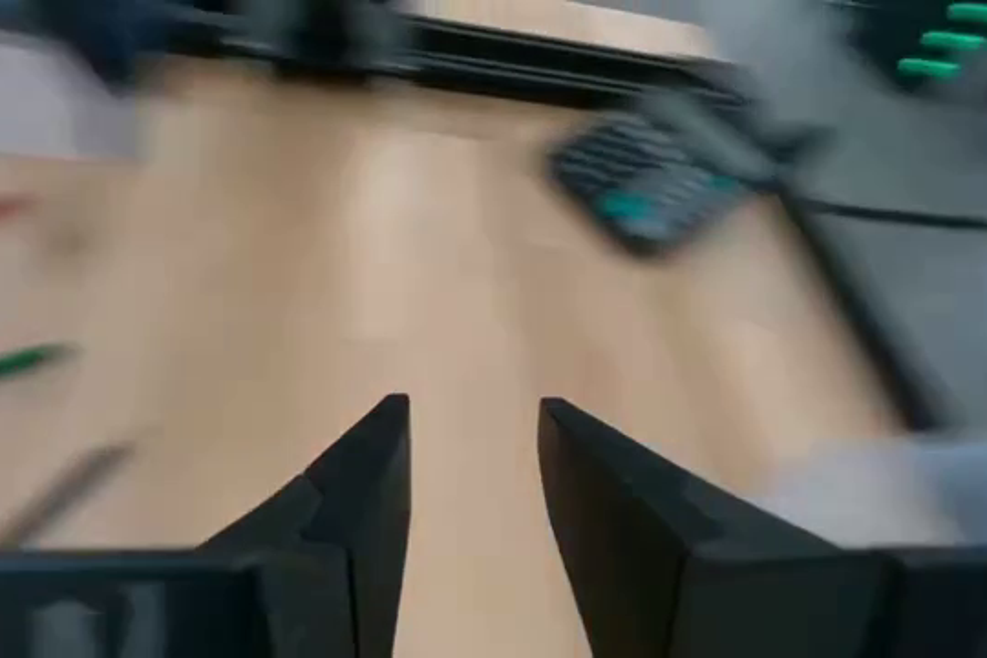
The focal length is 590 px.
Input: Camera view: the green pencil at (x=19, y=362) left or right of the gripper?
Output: Left.
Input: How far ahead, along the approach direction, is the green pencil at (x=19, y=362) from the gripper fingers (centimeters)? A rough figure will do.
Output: 16 cm.
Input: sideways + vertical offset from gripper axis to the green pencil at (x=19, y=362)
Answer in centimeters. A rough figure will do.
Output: Left by 20 cm, down by 6 cm.
